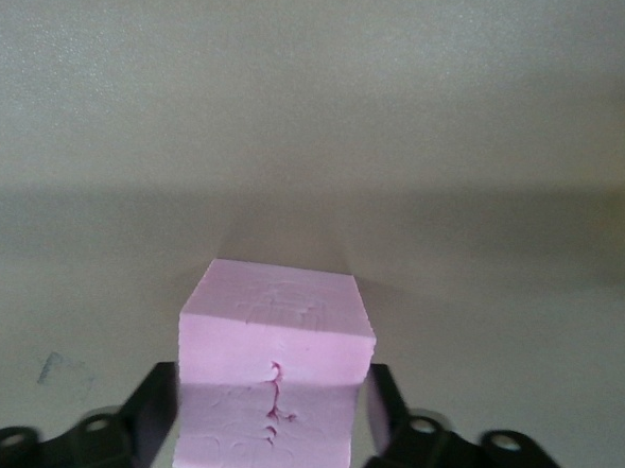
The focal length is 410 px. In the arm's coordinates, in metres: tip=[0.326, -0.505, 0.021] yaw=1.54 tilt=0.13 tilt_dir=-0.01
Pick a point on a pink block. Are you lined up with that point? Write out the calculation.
Pink block: pixel (276, 340)
Going straight down, the gripper lands at: (271, 394)
Offset right in the picture ≈ 0.005 m
Offset up in the picture ≈ 0.039 m
Picture right, in the arm's axes = (cos(yaw), sin(yaw)) = (cos(1.54), sin(1.54)) = (0.031, 1.000)
Picture up, in the arm's axes = (-sin(yaw), cos(yaw)) = (-1.000, 0.031)
Move = offset right * picture right + offset up * picture up = 0.005 * (0.031, 1.000) + 0.039 * (-1.000, 0.031) = (-0.039, 0.006) m
New position = tip + move = (0.326, -0.505) + (-0.039, 0.006) = (0.287, -0.499) m
Length of the move = sqrt((-0.039)^2 + 0.006^2) = 0.039 m
Lined up (within 0.02 m)? 0.039 >= 0.02, so no
